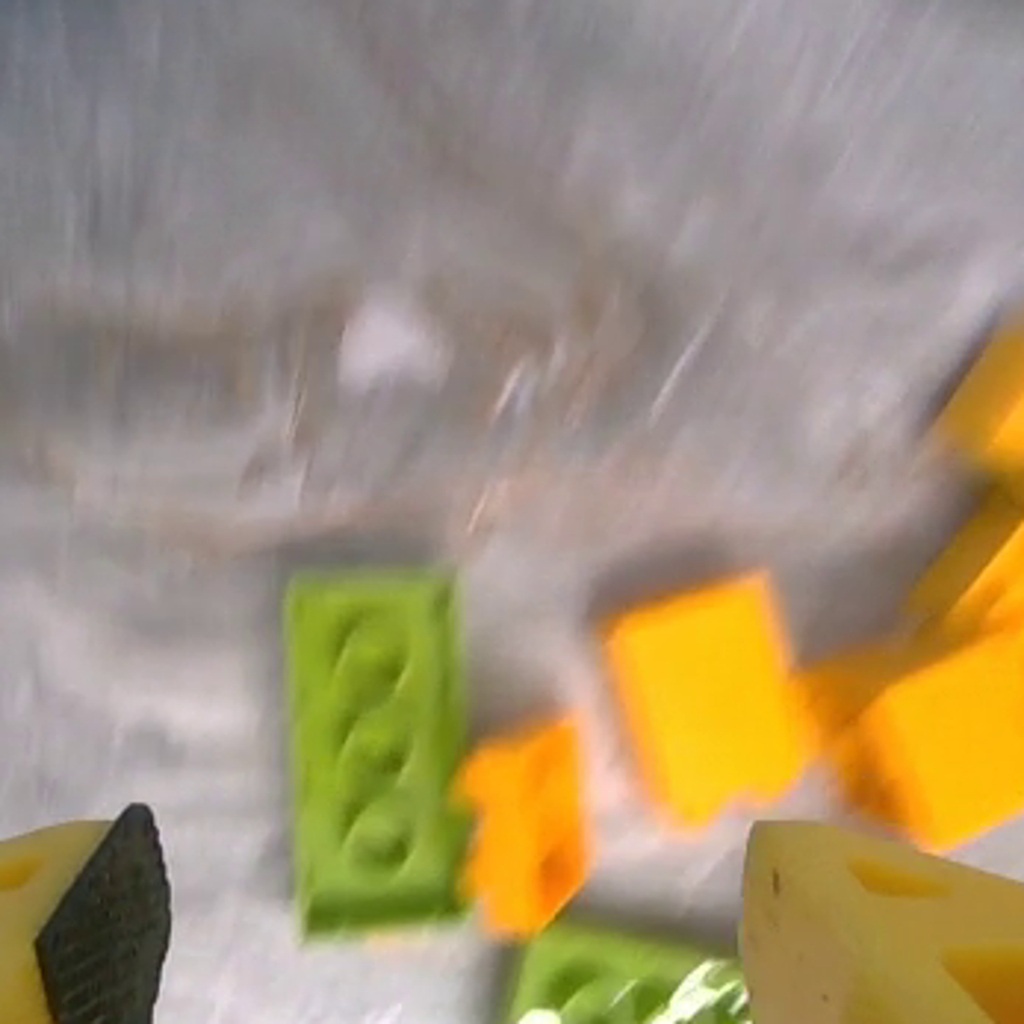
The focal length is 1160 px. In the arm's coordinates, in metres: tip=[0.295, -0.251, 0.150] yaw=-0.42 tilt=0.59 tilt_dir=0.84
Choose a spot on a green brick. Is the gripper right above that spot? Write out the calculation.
Green brick: pixel (370, 748)
Going straight down, the gripper lands at: (313, 720)
Offset right in the image ≈ 0.011 m
Offset up in the image ≈ -0.005 m
Image right, in the arm's axes = (cos(yaw), sin(yaw)) = (cos(-0.42), sin(-0.42)) = (0.913, -0.408)
Image up, in the arm's axes = (-sin(yaw), cos(yaw)) = (0.408, 0.913)
Move = offset right · image right + offset up · image up = 0.011 · (0.913, -0.408) + (-0.005) · (0.408, 0.913) = (0.008, -0.009) m
Target = tip + move = (0.295, -0.251) + (0.008, -0.009) = (0.303, -0.260) m
Distance to move = √(0.008² + (-0.009)²) = 0.012 m
Lined up (within 0.02 m)? 0.012 < 0.02, so yes
